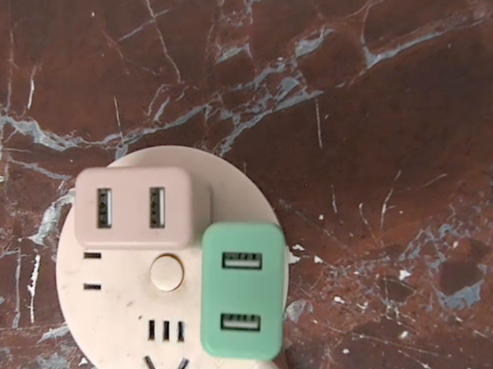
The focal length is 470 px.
Input: How far away does the green two-pronged plug at (x=242, y=276) sit from the point where this was shot in cm? Number only.
Output: 14.6
Input: The green two-pronged plug at (x=242, y=276) width in cm? Number only.
Output: 2.6
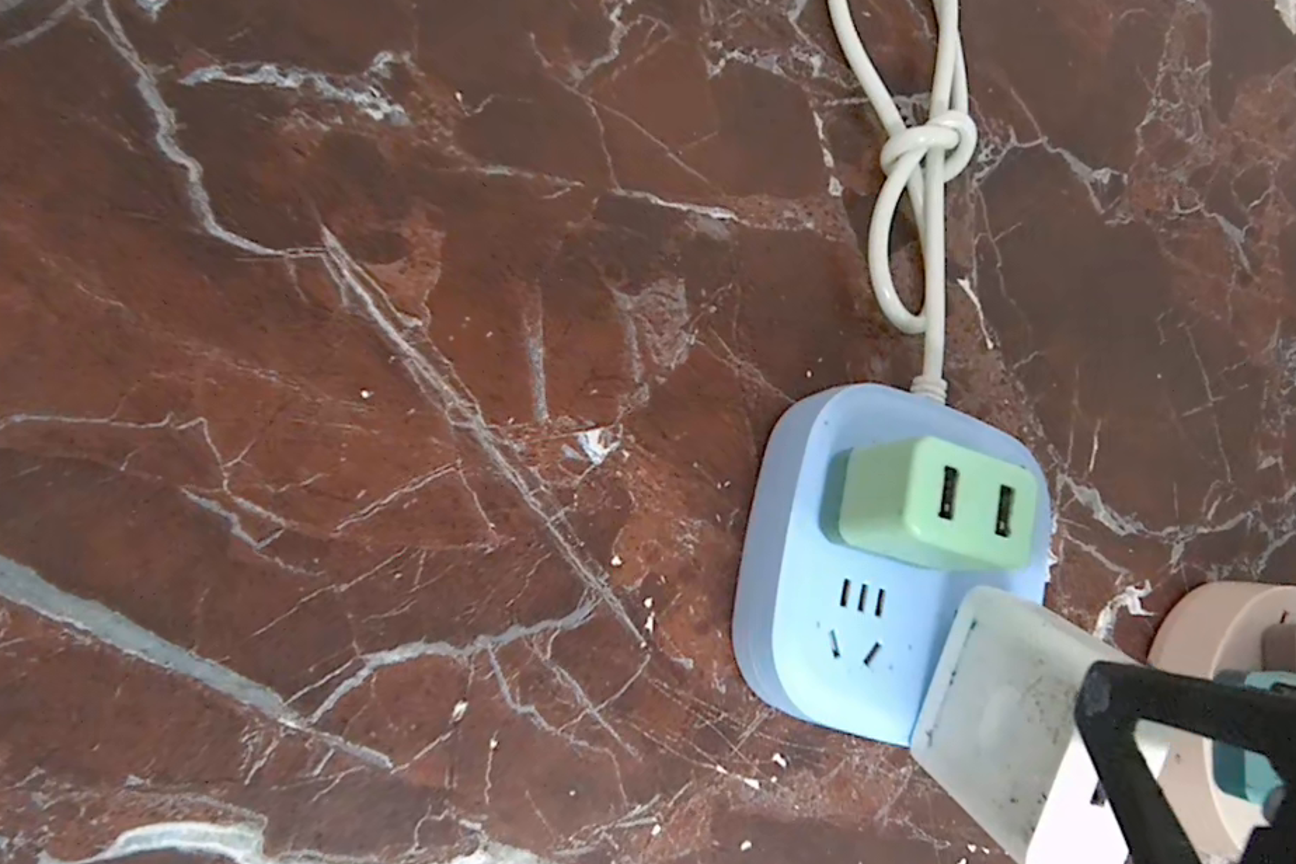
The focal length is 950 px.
Input: How far away does the green USB charger sit from the point where this was shot in cm? Number only.
Output: 24.0
Input: The green USB charger width in cm? Number only.
Output: 3.1
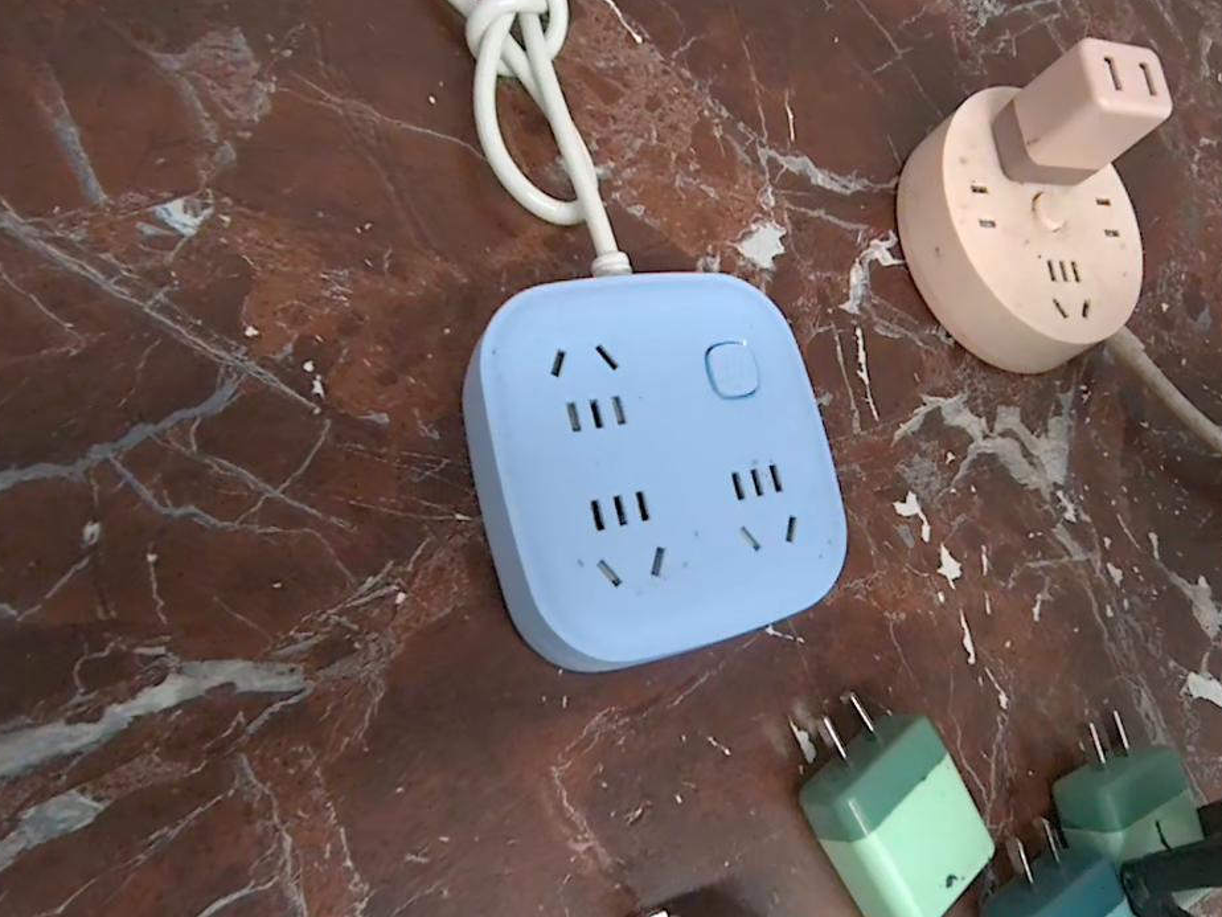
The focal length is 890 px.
Input: How far away does the blue power strip sit from the point where this was shot in cm? Number only.
Output: 24.0
Input: The blue power strip width in cm? Number only.
Output: 10.0
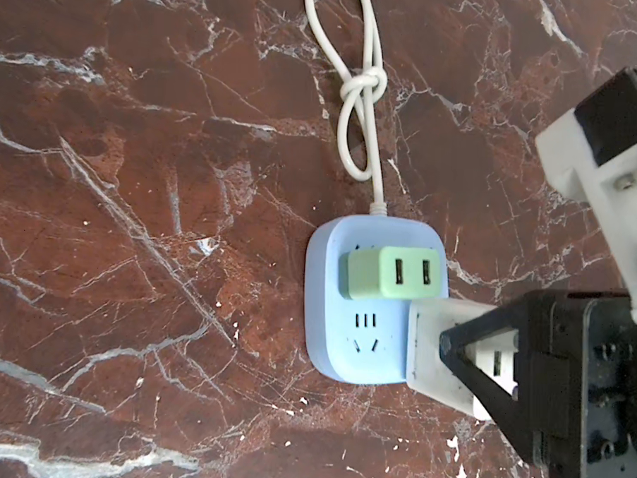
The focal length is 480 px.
Input: How far away does the green USB charger sit from the point where this was shot in cm? Number only.
Output: 25.2
